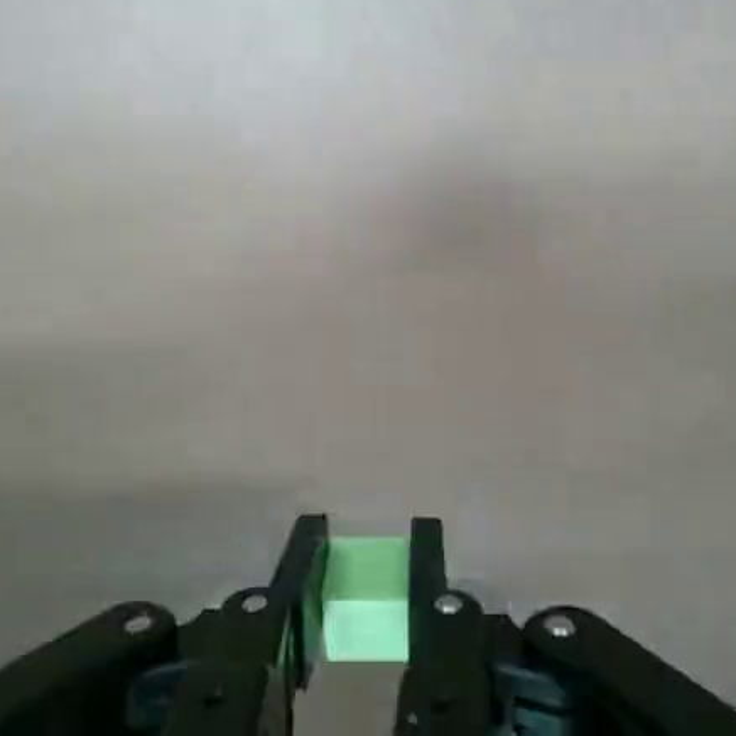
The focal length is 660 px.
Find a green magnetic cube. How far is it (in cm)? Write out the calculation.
Position in the image: (365, 608)
Edges: (365, 537), (365, 660)
Apparent size = 660 - 537 = 123 px
True size ≈ 2.5 cm
Depth = focal length * true size / apparent size = 660 * 2.5 / 123 = 13.4 cm
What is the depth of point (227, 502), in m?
0.238
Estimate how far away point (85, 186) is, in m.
0.209
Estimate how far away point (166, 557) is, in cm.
24.9
